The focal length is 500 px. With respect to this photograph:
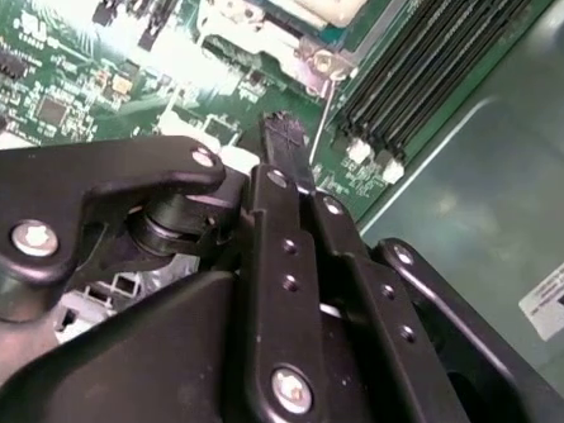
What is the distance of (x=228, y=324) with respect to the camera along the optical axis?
7.9 cm

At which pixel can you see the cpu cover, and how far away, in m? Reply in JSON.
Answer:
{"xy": [231, 6], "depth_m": 0.198}

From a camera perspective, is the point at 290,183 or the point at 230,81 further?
the point at 230,81

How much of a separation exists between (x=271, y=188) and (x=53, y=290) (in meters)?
0.061

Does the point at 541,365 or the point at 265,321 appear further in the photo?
the point at 541,365

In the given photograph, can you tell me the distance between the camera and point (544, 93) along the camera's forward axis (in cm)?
20.2

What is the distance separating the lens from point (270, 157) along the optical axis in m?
0.138

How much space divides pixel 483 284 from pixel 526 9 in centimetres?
11.8

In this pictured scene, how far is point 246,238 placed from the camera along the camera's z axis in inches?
3.92

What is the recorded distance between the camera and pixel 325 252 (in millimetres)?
112

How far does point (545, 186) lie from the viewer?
18.2 centimetres

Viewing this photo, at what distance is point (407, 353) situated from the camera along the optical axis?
8.4 centimetres

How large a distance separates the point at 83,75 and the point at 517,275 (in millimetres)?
192

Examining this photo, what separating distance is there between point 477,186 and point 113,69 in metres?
0.164

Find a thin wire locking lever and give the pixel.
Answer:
[321, 126]

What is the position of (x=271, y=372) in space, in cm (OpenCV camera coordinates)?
(-0.1, 2.1, 6.6)

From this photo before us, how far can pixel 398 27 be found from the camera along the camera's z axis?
0.214 m

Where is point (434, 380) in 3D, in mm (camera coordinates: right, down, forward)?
(23, 26, 82)

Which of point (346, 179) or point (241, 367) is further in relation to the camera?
point (346, 179)
